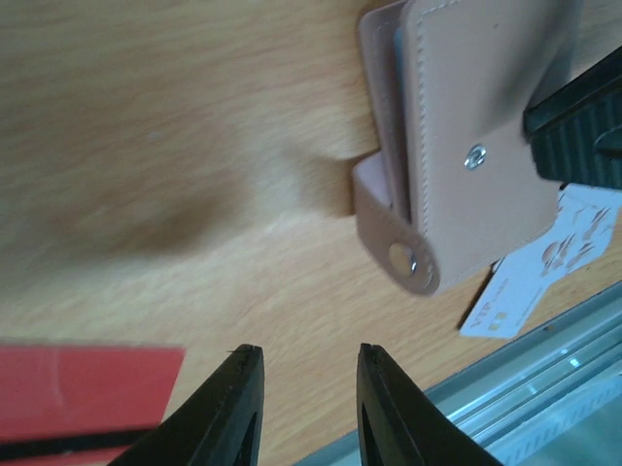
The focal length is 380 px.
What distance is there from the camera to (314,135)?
0.116 metres

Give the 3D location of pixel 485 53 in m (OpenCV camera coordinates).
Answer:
(0.050, -0.049, 0.106)

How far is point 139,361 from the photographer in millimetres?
126

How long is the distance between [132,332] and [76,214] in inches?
1.70

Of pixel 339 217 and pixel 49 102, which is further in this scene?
pixel 339 217

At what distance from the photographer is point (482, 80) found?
11.0 centimetres

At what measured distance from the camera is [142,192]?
102mm

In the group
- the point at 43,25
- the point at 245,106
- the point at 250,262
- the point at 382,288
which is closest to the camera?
the point at 43,25

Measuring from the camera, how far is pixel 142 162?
0.324 feet

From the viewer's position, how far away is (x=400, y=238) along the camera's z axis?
12.2 centimetres

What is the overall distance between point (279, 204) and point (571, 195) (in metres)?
0.153

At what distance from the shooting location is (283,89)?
0.106 m

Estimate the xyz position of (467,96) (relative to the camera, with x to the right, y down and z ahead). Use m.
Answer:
(0.046, -0.039, 0.110)

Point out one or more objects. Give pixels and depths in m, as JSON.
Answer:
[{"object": "white card", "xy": [529, 286], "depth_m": 0.206}]

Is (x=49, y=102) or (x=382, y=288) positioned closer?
(x=49, y=102)

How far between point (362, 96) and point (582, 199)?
5.73 inches

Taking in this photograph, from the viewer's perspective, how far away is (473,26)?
0.099 metres

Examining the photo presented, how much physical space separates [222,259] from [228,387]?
5.7cm
